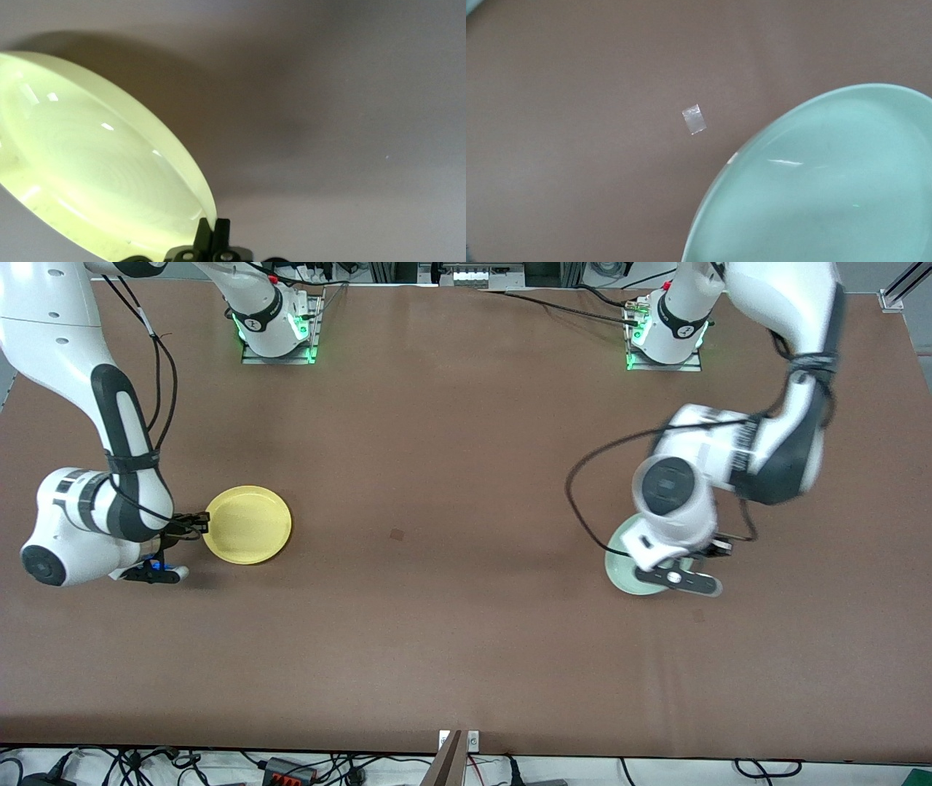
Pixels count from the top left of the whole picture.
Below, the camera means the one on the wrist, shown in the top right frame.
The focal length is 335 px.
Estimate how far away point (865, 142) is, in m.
0.169
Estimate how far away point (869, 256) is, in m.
0.194
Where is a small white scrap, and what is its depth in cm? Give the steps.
Pixel: (694, 119)
Endpoints: (689, 107), (699, 132)
Size in the image = √((699 - 689)² + (132 - 107)²) = 27 px
Actual size ≈ 3.0 cm
Depth = focal length × actual size / size in the image = 335 × 3.0 / 27 = 37.2 cm
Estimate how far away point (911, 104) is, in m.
0.158
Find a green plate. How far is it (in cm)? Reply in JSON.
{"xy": [839, 230], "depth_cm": 18.3}
